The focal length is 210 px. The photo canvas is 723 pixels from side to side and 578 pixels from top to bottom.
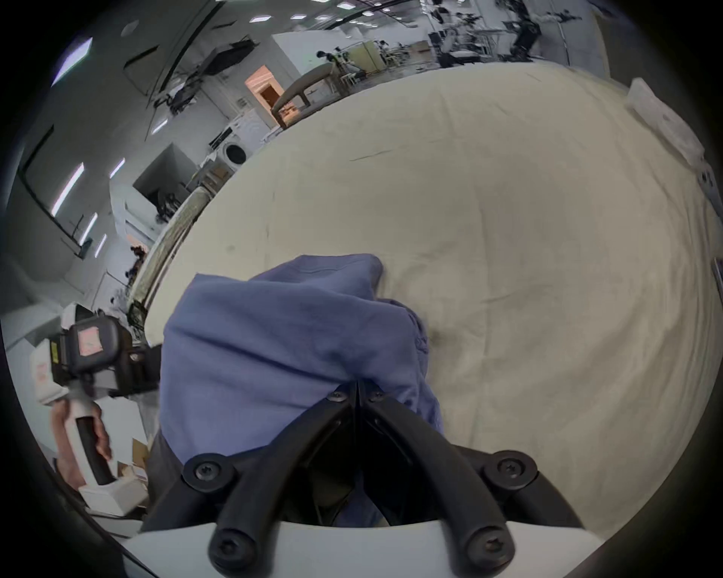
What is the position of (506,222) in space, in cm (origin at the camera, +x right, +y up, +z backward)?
(9.9, 4.6, -12.1)

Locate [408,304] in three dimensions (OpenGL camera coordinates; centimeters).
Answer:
(2.9, -0.9, -13.0)

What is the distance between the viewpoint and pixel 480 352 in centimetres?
9.7

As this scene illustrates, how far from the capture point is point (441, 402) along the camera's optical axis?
9.8 cm

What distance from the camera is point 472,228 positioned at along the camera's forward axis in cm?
13.2

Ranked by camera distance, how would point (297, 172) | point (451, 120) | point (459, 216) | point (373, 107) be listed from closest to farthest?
point (459, 216)
point (451, 120)
point (297, 172)
point (373, 107)

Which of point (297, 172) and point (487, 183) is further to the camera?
point (297, 172)

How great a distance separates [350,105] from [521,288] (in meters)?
0.719

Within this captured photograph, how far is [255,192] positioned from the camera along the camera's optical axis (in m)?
0.412

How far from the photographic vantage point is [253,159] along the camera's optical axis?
0.839 meters

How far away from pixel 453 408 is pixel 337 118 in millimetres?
646

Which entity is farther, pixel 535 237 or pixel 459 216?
pixel 459 216

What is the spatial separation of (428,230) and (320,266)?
89mm

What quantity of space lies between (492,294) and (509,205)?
2.95 inches

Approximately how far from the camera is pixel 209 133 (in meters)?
4.661

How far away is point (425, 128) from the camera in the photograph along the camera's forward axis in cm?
23.0

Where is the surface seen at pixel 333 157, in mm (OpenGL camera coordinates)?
(-45, 209, -296)

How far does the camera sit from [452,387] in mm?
95

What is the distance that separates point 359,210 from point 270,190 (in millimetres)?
262

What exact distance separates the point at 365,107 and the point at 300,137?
22.9 centimetres

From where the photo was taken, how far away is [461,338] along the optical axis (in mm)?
105

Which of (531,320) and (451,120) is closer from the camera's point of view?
(531,320)

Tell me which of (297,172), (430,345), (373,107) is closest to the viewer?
(430,345)
